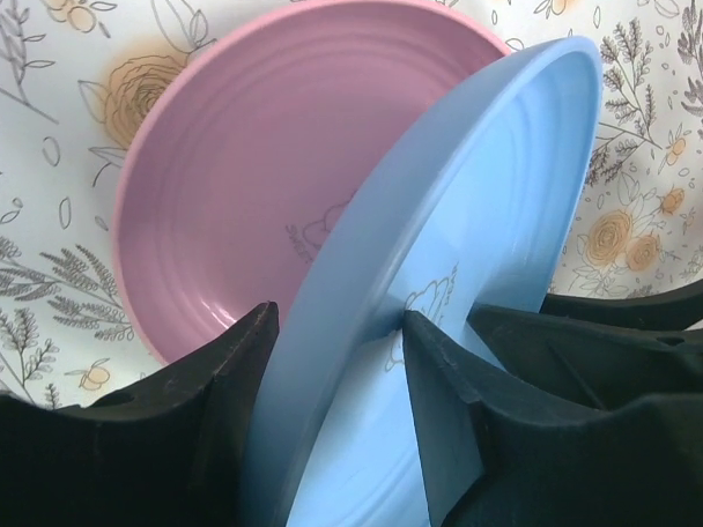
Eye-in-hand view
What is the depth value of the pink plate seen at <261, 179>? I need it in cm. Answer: 19.8 cm from the camera.
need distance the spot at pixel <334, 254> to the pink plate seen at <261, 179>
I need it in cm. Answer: They're about 11.5 cm apart.
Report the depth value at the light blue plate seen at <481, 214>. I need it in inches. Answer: About 6.9 in.
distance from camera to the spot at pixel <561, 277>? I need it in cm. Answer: Depth: 29.9 cm.
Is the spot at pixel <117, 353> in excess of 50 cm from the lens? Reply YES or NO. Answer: NO
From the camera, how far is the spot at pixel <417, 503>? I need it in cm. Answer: 20.2 cm.
